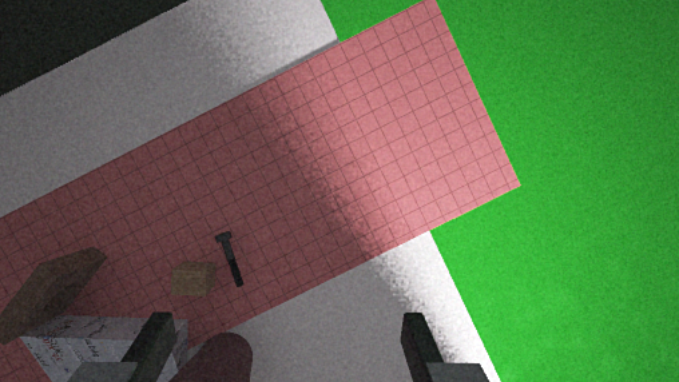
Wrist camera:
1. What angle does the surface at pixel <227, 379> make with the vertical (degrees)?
7°
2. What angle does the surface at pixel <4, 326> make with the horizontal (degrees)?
0°
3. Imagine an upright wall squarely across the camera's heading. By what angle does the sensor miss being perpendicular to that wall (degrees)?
5°
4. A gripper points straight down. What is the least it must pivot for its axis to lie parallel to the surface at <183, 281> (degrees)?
90°
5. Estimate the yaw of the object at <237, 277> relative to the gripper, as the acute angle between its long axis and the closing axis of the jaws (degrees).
72°
